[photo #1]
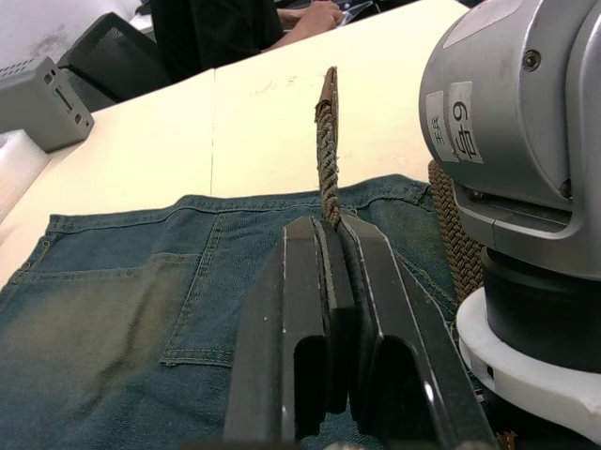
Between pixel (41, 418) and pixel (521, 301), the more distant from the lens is pixel (41, 418).
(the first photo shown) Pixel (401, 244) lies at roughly 0.278 meters from the camera.
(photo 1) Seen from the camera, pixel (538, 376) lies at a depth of 0.107 meters.
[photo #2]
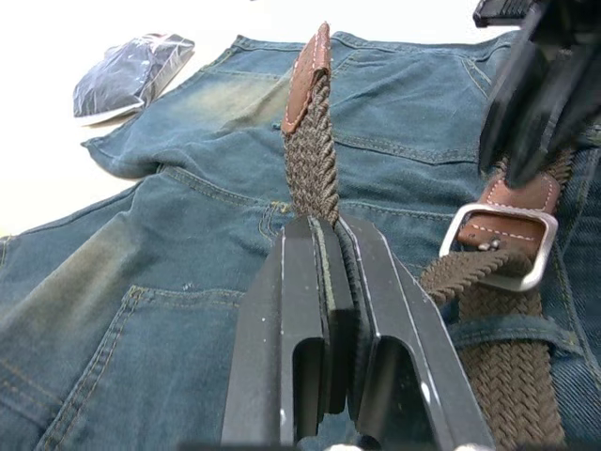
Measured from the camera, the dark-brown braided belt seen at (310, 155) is 0.107 meters away.
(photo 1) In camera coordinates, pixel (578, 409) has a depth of 0.099 meters.
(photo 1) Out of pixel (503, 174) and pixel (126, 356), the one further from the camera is pixel (126, 356).
